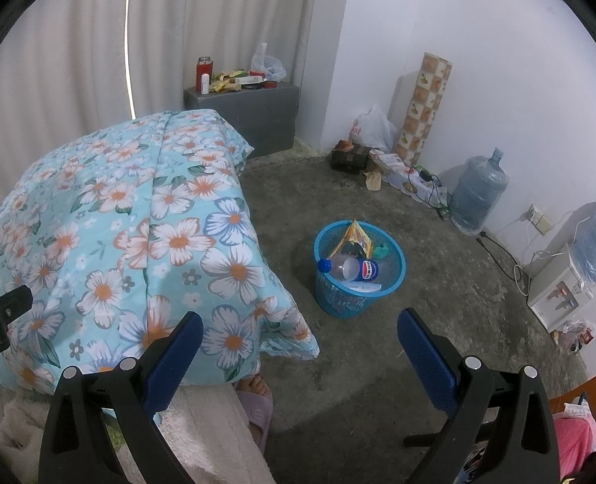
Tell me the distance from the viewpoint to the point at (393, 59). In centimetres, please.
Close to 110.9 centimetres.

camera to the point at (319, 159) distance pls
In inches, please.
Depth: 54.2 inches.

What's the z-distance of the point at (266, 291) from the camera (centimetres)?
It's roughly 22.8 centimetres from the lens.

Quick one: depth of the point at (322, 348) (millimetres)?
It's 643 millimetres away.

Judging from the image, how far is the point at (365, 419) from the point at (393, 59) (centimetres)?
Around 179.8 centimetres.

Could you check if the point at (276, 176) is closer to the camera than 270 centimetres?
yes

